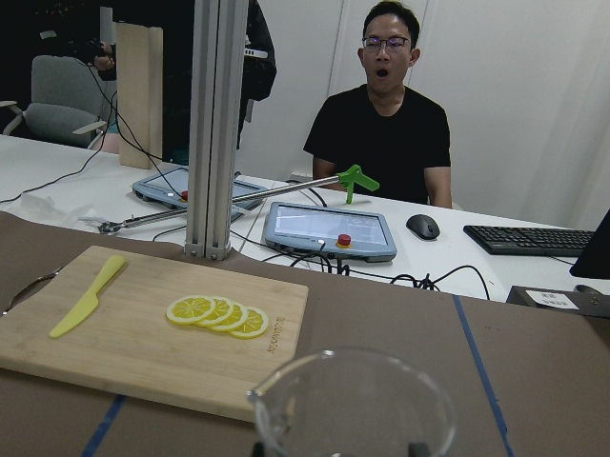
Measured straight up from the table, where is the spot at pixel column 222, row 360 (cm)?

1.8

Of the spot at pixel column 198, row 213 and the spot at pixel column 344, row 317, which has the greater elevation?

spot at pixel column 198, row 213

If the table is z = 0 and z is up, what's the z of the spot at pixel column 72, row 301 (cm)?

1.6

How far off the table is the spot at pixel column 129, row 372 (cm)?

1.9

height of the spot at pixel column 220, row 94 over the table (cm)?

25.3

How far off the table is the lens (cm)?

37.2

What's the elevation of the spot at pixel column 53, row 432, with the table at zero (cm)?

0.0

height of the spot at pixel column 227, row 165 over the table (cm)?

15.7

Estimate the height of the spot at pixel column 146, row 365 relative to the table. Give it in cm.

1.8

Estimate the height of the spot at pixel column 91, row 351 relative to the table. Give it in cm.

1.8

